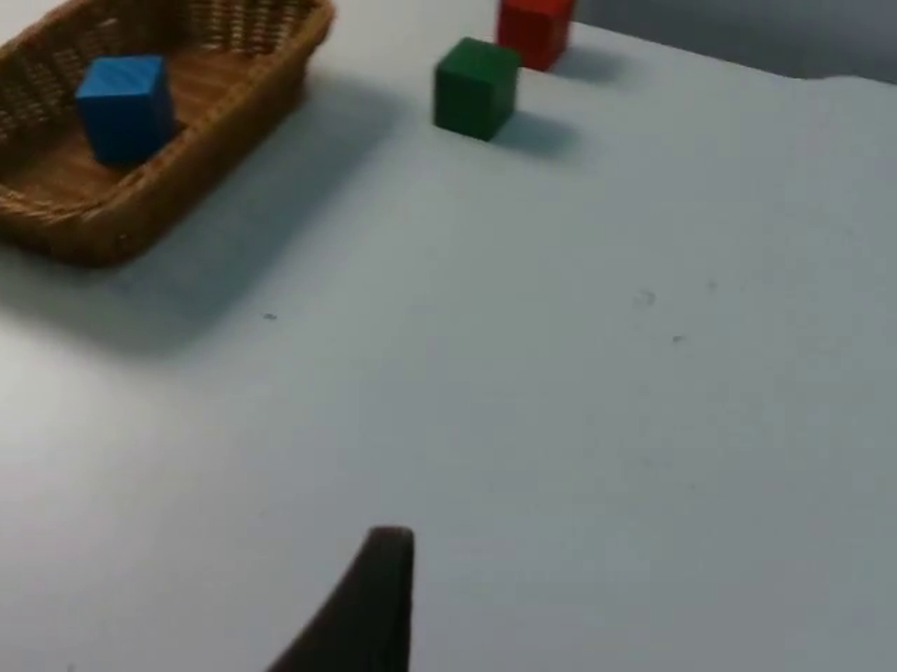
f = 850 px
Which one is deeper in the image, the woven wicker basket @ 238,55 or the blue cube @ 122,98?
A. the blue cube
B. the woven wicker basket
B
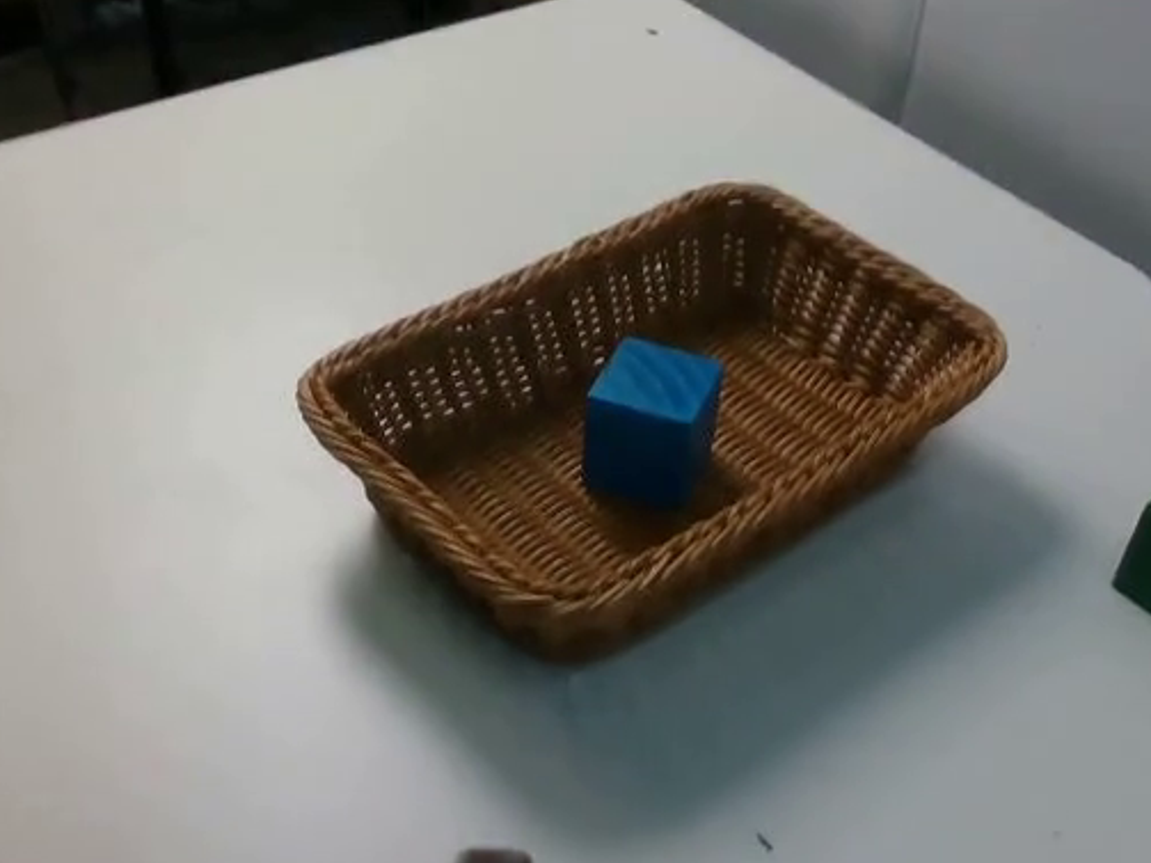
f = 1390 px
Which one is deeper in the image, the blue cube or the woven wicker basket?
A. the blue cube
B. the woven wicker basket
B
